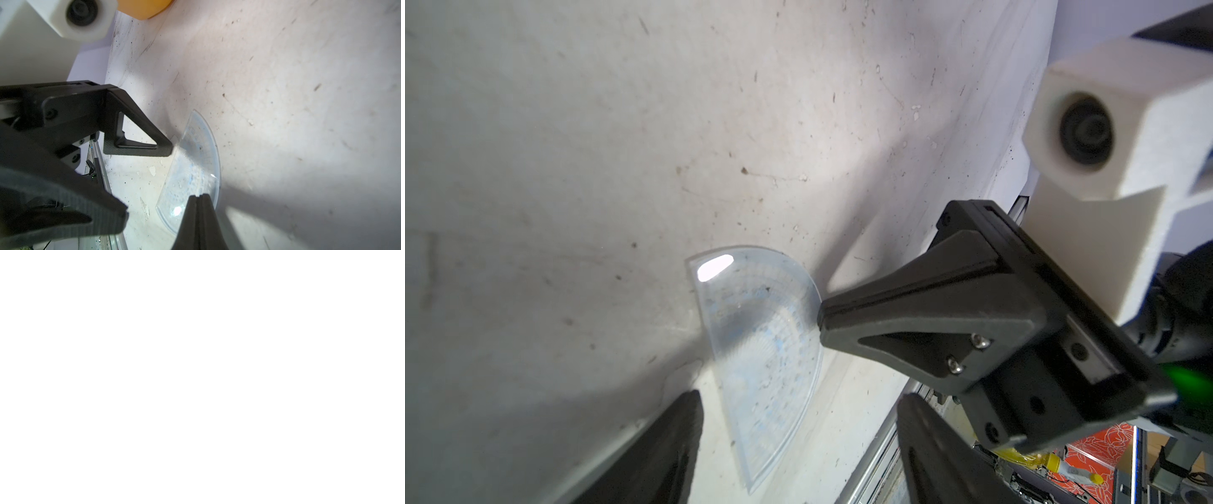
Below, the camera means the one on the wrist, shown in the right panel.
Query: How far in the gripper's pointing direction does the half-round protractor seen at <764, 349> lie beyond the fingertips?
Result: Estimated 2.4 centimeters.
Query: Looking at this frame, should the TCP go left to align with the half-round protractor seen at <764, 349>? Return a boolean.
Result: True
